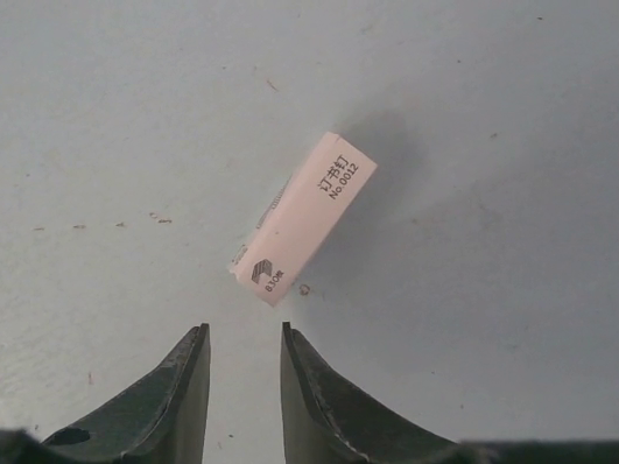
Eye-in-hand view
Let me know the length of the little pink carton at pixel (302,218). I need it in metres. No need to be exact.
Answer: Roughly 0.05 m.
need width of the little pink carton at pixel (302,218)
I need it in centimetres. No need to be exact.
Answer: Around 2 cm across.
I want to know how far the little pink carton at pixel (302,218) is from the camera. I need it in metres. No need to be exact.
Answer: The little pink carton at pixel (302,218) sits about 0.15 m away.
